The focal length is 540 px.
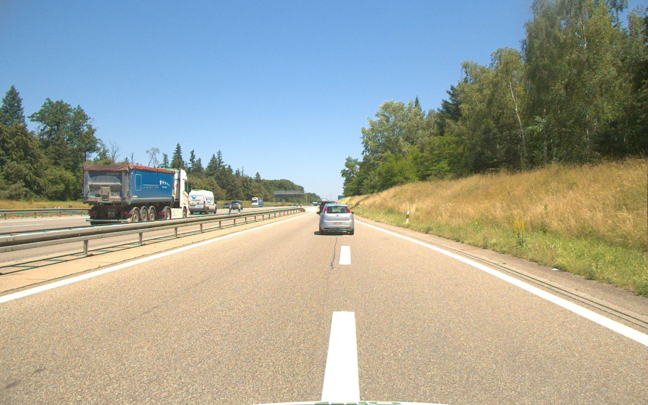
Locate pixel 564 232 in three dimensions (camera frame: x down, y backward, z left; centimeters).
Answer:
(99, -1693, -730)

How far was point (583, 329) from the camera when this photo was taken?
6.79 meters

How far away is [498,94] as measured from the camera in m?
54.2

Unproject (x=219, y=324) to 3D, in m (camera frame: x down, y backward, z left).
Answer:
(1.51, -6.91, 1.39)

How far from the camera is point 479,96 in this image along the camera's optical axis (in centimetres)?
5977

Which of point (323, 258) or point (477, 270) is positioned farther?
point (323, 258)

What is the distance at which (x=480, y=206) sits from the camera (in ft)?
92.7

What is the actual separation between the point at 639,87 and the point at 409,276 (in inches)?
1145

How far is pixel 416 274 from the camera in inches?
471

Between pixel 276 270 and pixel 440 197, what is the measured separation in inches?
1183

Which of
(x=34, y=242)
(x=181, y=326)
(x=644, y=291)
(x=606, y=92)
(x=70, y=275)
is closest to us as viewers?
(x=181, y=326)

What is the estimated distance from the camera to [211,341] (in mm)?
6130

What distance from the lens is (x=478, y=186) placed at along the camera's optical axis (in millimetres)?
36866

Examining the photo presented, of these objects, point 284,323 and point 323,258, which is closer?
point 284,323

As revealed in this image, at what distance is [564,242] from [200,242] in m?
12.3

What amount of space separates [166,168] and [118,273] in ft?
89.8

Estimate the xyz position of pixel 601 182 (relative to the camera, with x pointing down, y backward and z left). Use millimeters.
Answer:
(-573, -19063, -9527)

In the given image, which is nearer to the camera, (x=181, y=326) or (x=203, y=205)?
(x=181, y=326)

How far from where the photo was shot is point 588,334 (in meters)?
6.49

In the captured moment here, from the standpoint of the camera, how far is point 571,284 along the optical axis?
10577 millimetres

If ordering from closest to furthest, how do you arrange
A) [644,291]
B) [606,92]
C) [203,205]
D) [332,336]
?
[332,336], [644,291], [606,92], [203,205]

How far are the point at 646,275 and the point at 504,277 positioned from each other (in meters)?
2.64

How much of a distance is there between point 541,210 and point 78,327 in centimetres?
1685
